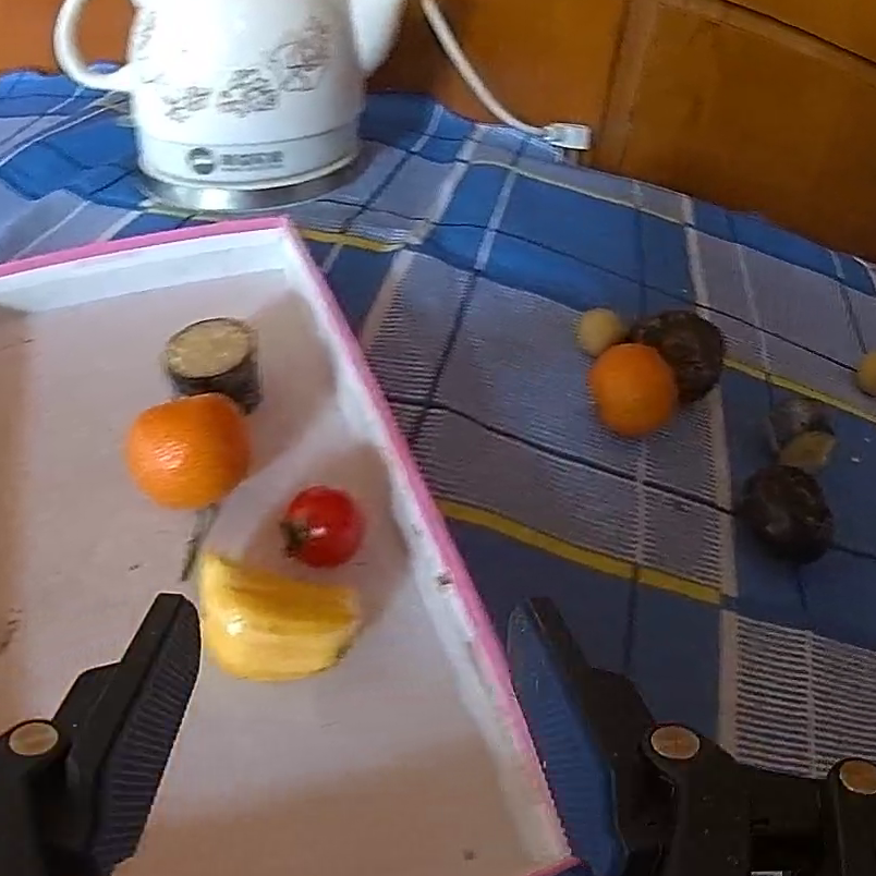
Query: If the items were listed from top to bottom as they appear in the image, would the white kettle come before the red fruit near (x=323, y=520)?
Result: yes
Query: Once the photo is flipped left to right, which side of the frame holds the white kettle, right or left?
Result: right
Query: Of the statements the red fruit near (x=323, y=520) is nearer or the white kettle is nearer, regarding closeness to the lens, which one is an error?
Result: the white kettle is nearer
